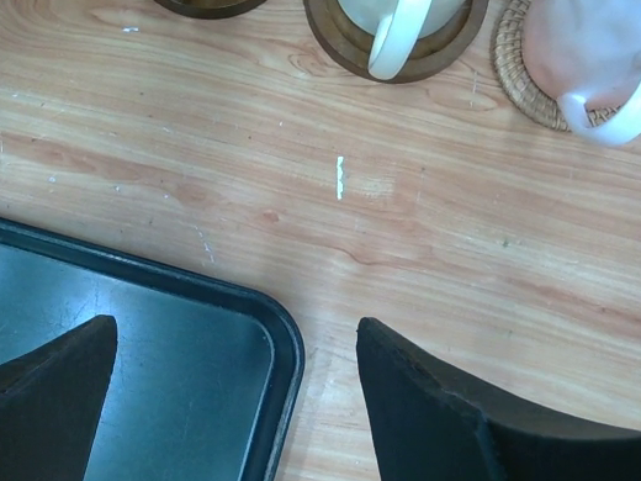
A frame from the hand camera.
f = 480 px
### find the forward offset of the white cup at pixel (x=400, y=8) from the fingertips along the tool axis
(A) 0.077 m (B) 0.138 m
B

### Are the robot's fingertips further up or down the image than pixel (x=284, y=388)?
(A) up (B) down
A

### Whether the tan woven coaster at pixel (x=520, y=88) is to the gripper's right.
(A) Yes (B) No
A

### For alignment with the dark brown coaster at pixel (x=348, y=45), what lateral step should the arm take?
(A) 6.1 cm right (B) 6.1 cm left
A

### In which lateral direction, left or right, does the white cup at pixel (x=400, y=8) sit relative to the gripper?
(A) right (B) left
A

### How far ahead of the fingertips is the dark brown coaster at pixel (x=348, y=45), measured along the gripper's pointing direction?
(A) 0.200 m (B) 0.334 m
A

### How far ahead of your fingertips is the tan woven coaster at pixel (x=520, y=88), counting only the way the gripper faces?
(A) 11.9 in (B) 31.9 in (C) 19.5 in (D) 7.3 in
D

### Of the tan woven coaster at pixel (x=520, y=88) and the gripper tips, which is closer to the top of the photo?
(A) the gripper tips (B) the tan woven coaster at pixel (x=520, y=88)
B

